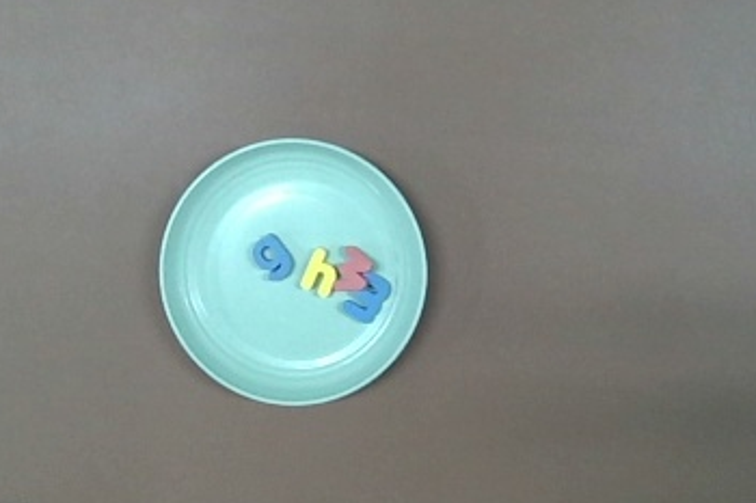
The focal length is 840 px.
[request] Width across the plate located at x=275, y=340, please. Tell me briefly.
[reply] The real width of the plate located at x=275, y=340 is roughly 20.0 centimeters.
